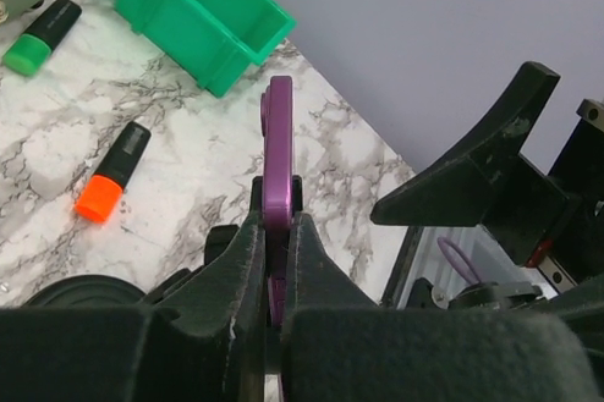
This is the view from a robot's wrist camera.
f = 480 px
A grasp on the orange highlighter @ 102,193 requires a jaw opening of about 0.026 meters.
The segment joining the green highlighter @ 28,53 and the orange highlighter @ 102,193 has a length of 0.139 meters.
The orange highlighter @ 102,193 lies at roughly 0.378 meters from the camera.
